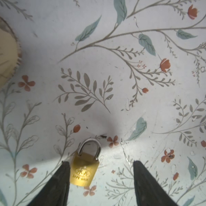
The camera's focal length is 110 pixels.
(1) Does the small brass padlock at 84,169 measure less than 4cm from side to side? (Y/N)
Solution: Y
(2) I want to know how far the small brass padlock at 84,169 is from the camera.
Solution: The small brass padlock at 84,169 sits about 4.1in away.
